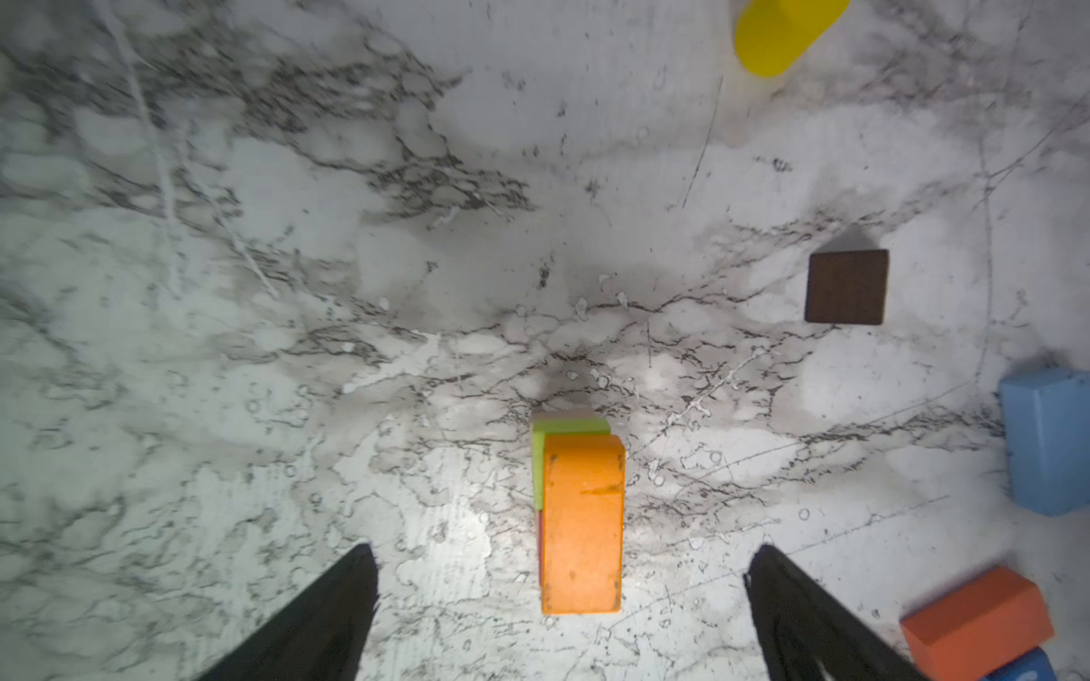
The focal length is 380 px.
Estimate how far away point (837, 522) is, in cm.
18.8
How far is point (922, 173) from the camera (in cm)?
17.4
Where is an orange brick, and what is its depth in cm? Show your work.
Location: (582, 525)
Edges: (542, 523), (622, 525)
Apparent span = sqrt((622 - 542)^2 + (525 - 523)^2) = 80 px
Actual span: about 2.8 cm
Depth = focal length * actual span / apparent span = 380 * 2.8 / 80 = 13.3 cm
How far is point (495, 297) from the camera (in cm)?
16.8
